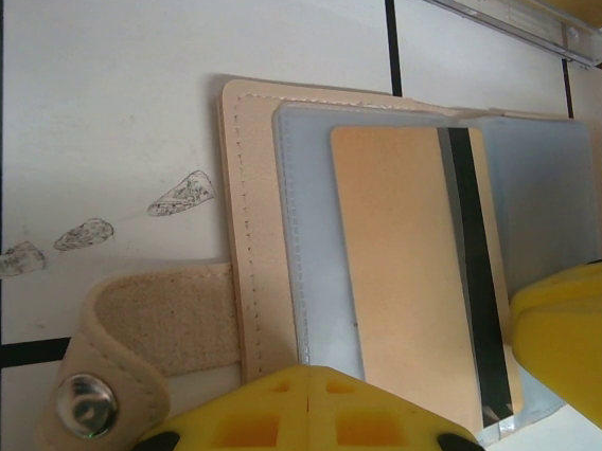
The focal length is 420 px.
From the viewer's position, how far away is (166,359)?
0.08 metres

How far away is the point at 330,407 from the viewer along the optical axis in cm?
7.1

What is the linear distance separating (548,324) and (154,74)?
4.36 inches

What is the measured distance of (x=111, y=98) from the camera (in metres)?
0.09

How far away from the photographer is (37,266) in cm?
7.5

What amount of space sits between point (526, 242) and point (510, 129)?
40 mm

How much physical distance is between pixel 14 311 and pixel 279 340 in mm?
50

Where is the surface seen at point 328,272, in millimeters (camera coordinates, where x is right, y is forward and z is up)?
(6, 98, -11)

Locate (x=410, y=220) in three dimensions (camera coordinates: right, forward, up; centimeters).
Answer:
(3.0, 11.4, 0.1)

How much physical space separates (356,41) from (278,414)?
0.332 feet

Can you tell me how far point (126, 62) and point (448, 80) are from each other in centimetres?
10.1

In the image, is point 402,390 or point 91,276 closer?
point 91,276

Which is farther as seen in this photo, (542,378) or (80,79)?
(542,378)

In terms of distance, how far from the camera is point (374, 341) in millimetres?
102

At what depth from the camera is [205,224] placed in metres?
0.09

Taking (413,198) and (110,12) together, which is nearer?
(110,12)

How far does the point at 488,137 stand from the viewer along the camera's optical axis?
5.49 inches

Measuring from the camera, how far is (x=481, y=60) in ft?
0.49

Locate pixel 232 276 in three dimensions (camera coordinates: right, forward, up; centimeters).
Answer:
(-1.5, 9.0, -1.1)

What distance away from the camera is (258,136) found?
101 millimetres

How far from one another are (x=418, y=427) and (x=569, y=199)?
13.3cm
